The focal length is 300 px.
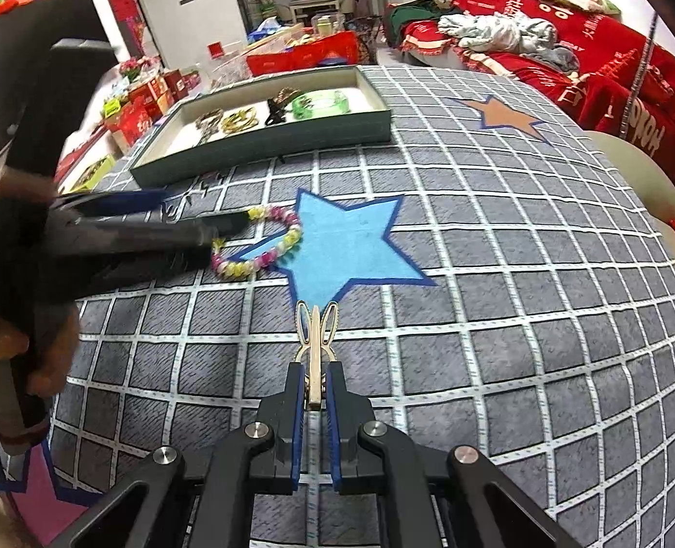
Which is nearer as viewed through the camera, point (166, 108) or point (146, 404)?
point (146, 404)

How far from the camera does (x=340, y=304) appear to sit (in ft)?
0.576

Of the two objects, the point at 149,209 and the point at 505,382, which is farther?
the point at 149,209

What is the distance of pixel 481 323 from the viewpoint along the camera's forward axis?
0.160 m

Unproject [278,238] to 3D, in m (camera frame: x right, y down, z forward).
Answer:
(-0.043, -0.026, 0.213)

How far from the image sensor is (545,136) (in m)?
0.296

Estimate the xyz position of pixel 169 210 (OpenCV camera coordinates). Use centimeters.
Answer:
(-15.9, -6.4, 25.0)

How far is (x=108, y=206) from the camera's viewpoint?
5.89 inches

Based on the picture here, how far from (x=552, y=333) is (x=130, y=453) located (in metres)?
0.270

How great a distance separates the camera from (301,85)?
392mm

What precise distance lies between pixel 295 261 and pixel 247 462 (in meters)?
0.150

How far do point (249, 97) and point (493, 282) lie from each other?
1.399ft

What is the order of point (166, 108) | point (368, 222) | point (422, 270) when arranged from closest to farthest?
point (422, 270), point (368, 222), point (166, 108)

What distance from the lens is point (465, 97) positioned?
0.362m

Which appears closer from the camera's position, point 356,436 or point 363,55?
point 356,436

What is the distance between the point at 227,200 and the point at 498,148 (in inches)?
11.11

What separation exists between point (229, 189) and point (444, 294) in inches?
8.08

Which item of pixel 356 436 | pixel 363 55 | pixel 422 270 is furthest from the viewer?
pixel 363 55

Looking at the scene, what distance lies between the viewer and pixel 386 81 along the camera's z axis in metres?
0.410

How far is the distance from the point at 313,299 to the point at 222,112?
0.365 m

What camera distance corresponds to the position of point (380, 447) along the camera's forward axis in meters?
0.066

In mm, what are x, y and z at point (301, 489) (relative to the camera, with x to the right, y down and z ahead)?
(-15, 102, 115)

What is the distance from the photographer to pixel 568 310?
0.157 metres
